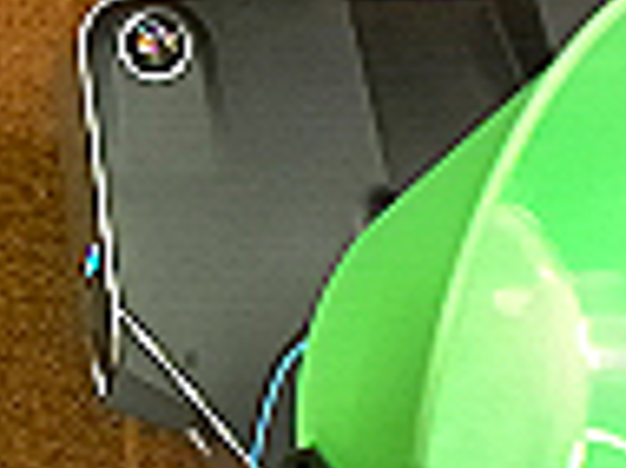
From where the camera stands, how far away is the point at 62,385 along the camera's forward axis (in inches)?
26.45

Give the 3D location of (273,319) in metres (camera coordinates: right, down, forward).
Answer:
(-0.031, 0.064, 0.450)

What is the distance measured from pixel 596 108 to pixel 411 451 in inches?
4.29

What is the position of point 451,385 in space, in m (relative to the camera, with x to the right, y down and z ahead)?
(0.039, 0.043, 0.180)

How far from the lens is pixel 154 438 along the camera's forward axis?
709mm

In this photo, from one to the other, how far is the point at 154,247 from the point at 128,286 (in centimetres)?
3.5

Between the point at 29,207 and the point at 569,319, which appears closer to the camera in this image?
the point at 569,319

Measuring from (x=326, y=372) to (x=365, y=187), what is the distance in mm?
352

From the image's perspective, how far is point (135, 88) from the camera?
0.442 m

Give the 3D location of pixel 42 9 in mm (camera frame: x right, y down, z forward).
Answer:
(-329, -275, 685)

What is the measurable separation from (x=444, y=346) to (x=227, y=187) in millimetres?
362

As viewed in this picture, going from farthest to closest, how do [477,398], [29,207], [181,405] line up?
[29,207] → [181,405] → [477,398]

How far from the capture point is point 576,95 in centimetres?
16.6

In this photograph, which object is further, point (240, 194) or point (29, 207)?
point (29, 207)

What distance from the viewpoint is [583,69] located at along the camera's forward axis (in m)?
0.160

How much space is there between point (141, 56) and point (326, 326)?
356 millimetres

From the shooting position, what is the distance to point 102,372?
431 mm

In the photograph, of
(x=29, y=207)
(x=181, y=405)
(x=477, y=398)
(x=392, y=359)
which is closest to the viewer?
(x=392, y=359)

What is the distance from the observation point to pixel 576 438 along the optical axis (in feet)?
0.640

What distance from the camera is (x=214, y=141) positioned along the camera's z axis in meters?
0.458

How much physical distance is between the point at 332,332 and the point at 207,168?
32.1 centimetres

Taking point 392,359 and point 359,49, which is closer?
point 392,359

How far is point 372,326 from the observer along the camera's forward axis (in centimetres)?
13.6
